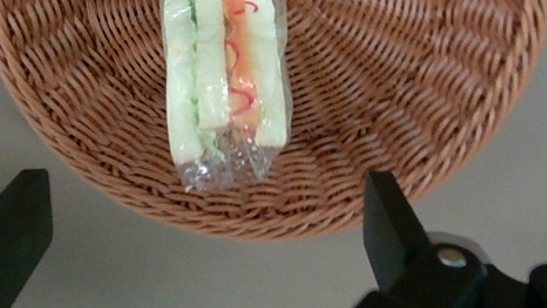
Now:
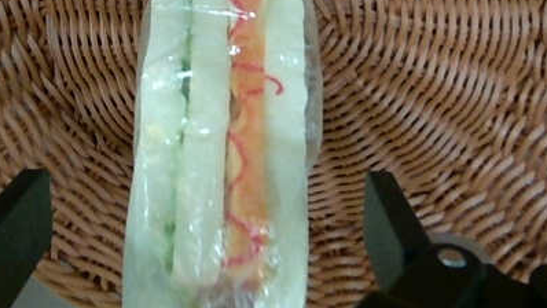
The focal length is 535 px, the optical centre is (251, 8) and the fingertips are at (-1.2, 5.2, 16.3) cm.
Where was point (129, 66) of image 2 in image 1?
[152, 29]
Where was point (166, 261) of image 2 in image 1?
[194, 118]
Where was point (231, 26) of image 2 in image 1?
out of view
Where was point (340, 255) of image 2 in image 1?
[330, 153]
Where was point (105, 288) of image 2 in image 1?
[156, 194]
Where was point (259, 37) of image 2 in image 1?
out of view
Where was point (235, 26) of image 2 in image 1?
out of view
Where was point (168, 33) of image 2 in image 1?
out of view
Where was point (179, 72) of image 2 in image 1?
[187, 6]
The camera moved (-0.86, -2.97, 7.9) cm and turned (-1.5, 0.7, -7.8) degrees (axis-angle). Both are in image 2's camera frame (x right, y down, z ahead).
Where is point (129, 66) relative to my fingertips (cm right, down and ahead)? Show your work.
Same point in image 1: (152, 29)
Lens distortion: small
Corrected for the turn = (152, 29) rotated by (1.5, -0.7, 7.8) degrees = (144, 1)
Parallax in y = 1 - 66 = -65 px
Pixels from centre = 1 - 8 = -7 px
Depth = (focal length * move down - pixels from centre * move ahead) / parallax = (535 * (-2.97) - (-7) * 7.9) / (-65) = (-1588.95 - (-55.3)) / (-65) = -1533.65 / (-65) = 23.6 cm
Right of the camera = (x - centre x) * depth / focal length = (129 - 251) * 23.6 / 535 = -5.4 cm
Down from the camera = (y - centre y) * depth / focal length = (66 - 8) * 23.6 / 535 = 2.6 cm
Offset = (right, down, depth) - fingertips = (-5.4, 2.6, 23.6) - (-1.2, 5.2, 16.3) = (-4.2, -2.6, 7.3) cm
Between the fingers? no
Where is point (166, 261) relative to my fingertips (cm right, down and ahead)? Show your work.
Same point in image 1: (194, 118)
Lens distortion: small
Corrected for the turn = (194, 118) rotated by (1.5, -0.7, 7.8) degrees = (174, 95)
Parallax in y = 95 - 261 = -166 px
Pixels from centre = 95 - 8 = 87 px
Depth = (focal length * move down - pixels from centre * move ahead) / parallax = (535 * (-2.97) - 87 * 7.9) / (-166) = (-1588.95 - 687.3) / (-166) = -2276.25 / (-166) = 13.7 cm
Right of the camera = (x - centre x) * depth / focal length = (166 - 251) * 13.7 / 535 = -2.2 cm
Down from the camera = (y - centre y) * depth / focal length = (261 - 8) * 13.7 / 535 = 6.5 cm
Offset = (right, down, depth) - fingertips = (-2.2, 6.5, 13.7) - (-1.2, 5.2, 16.3) = (-1.0, 1.3, -2.6) cm
Between the fingers? maybe
